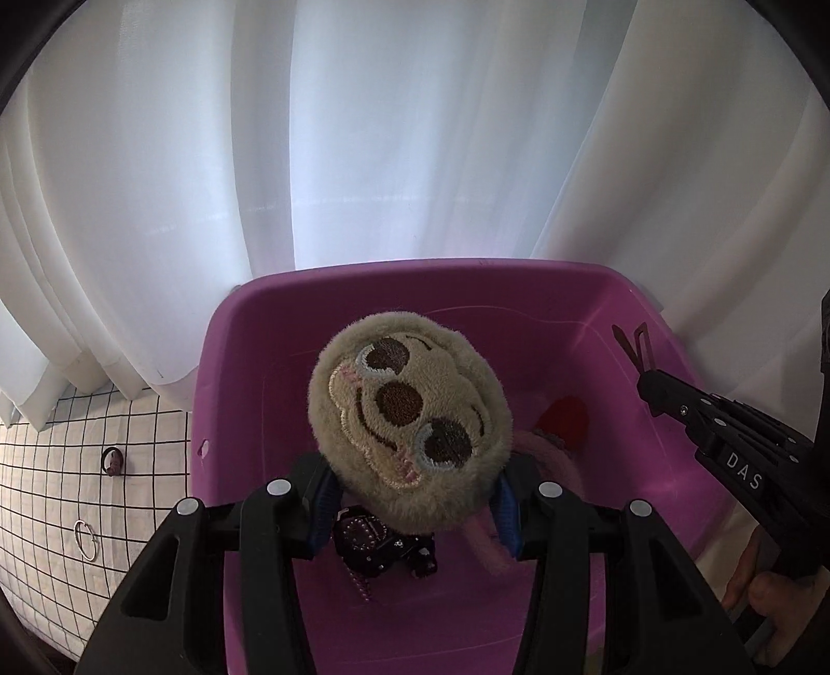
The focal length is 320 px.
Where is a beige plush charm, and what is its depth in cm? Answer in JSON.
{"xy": [410, 413], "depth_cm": 8.9}
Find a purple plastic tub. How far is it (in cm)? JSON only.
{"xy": [540, 320], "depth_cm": 29.1}
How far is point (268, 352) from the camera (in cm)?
20.9
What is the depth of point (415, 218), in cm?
26.9
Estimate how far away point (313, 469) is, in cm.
8.7
